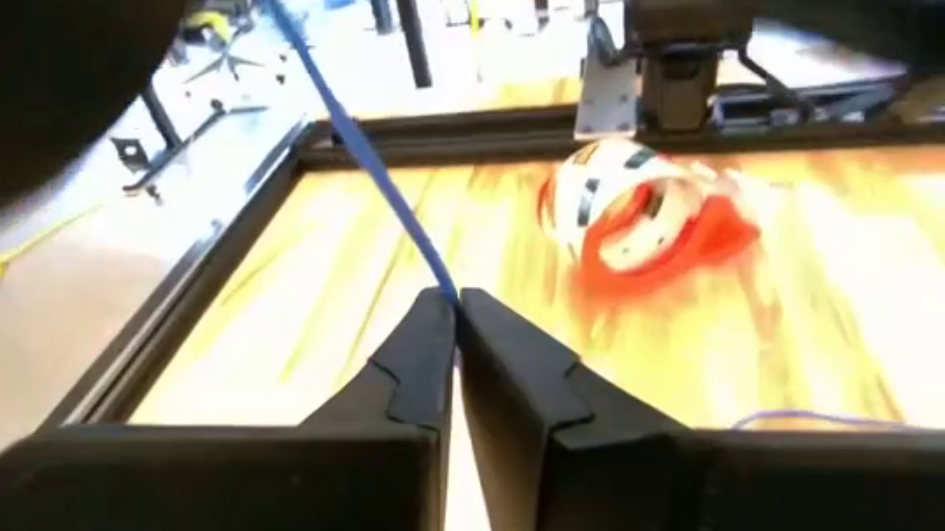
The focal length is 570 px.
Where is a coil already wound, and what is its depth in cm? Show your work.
Pixel: (642, 214)
Edge pixels: (590, 144), (683, 272)
Size in the image = sqrt((683 - 590)**2 + (272 - 144)**2) = 158 px
True size ~ 10.0 cm
Distance = focal length * true size / size in the image = 570 * 10.0 / 158 = 36.1 cm
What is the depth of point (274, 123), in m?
2.87
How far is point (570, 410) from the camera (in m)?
0.06
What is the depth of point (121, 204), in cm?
254.5
